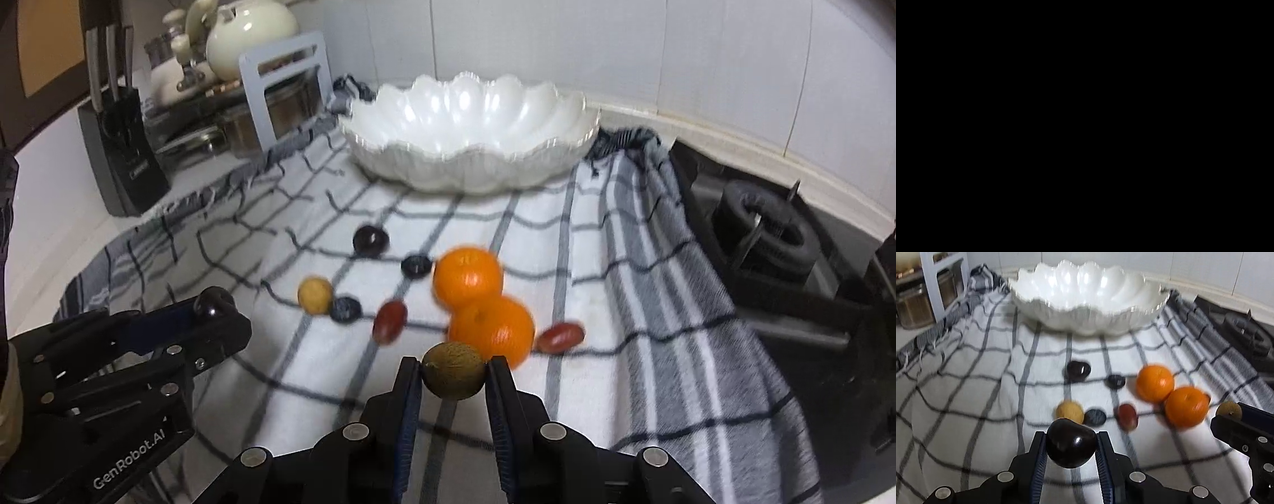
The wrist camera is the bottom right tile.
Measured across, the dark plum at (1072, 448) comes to 29 millimeters.
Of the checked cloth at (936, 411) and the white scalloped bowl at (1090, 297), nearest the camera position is the checked cloth.
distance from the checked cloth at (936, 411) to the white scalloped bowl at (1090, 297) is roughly 366 millimeters
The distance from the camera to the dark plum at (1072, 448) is 108 millimeters.
